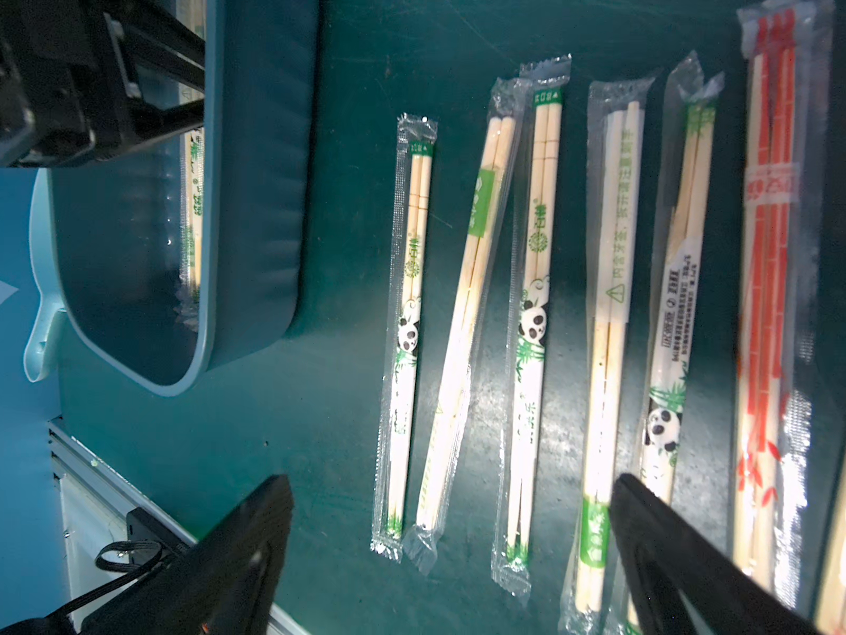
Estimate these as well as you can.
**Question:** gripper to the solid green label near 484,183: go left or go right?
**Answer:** right

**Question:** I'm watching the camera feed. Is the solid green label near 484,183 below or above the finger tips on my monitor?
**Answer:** above

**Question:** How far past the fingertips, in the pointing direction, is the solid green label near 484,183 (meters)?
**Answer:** 0.101 meters

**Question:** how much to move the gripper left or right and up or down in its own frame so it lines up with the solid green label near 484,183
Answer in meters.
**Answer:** 0.017 meters right, 0.062 meters up

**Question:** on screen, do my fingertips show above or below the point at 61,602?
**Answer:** above

